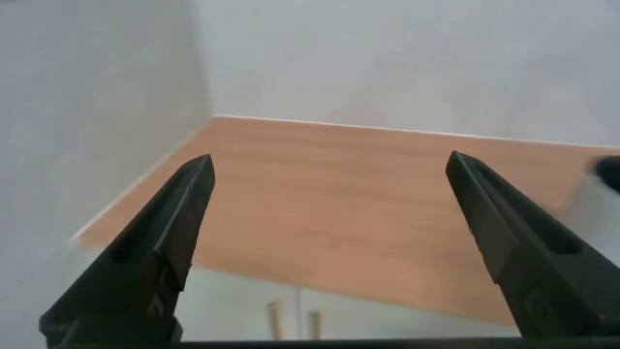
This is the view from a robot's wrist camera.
> The wooden countertop at (368, 194) is further than the surface at (290, 238) by how much?
A. 3.9cm B. 10.5cm C. 6.4cm D. 2.4cm
B.
> What's the z-distance of the surface at (80, 92) from the camera?
A. 130.2cm B. 60.2cm C. 281.8cm
B.
> How far away does the surface at (160, 162) sit from the point where this was shot?
A. 83.2cm B. 22.1cm C. 42.9cm D. 161.3cm
A.
> What distance separates the surface at (160, 162) from the wooden countertop at (368, 194)?
A. 77.1cm B. 27.2cm C. 38.5cm D. 54.5cm
D.
> ok so the surface at (253, 100) and the surface at (481, 293), which one is further away from the camera in this shot
A. the surface at (481, 293) B. the surface at (253, 100)
B.
> In this picture, how far from the camera is the surface at (576, 132)?
A. 180.2cm B. 83.0cm
B.
> Checking: how far is the surface at (364, 186) from my camera right now?
A. 39.4cm B. 72.3cm
B.
